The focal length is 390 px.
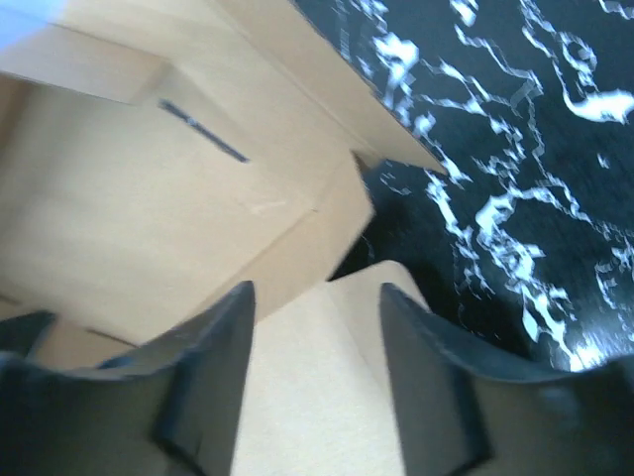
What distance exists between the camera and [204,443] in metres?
0.093

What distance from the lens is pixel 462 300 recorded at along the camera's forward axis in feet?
0.784

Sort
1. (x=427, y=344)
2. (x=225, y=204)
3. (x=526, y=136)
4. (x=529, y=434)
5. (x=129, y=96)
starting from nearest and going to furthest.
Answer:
(x=529, y=434)
(x=427, y=344)
(x=129, y=96)
(x=526, y=136)
(x=225, y=204)

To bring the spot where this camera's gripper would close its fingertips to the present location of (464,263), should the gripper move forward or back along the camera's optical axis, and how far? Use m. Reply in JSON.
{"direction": "forward", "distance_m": 0.092}

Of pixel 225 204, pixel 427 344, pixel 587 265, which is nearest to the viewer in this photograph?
pixel 427 344

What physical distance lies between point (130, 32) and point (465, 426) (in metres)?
0.224

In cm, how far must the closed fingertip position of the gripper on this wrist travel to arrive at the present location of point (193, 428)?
7.2

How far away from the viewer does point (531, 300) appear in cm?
21.9

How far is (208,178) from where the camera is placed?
0.873ft

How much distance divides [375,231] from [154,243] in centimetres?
16.8

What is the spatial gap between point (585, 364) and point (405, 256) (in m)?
0.116

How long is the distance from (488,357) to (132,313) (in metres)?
0.335

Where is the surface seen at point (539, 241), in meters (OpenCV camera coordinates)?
(0.125, 0.000, 0.220)

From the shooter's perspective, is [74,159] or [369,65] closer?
[74,159]

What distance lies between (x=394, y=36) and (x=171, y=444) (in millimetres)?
298

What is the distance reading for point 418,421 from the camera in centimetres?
10.3

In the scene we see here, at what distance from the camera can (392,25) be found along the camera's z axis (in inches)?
11.33

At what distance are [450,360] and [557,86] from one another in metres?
0.217

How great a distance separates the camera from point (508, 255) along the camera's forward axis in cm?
22.8

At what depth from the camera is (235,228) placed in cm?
29.6

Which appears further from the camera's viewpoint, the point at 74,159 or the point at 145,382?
the point at 74,159

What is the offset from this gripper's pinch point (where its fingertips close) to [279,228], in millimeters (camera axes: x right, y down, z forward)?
(-30, -30, 153)

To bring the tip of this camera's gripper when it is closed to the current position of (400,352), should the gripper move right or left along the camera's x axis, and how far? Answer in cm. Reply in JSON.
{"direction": "right", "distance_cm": 2.7}

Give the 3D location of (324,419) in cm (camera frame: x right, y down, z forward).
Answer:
(0.2, 12.7, 27.5)

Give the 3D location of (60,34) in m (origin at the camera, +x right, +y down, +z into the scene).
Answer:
(-0.129, -0.103, 0.190)

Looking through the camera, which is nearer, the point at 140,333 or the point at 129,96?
the point at 129,96

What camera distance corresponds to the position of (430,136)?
262 millimetres
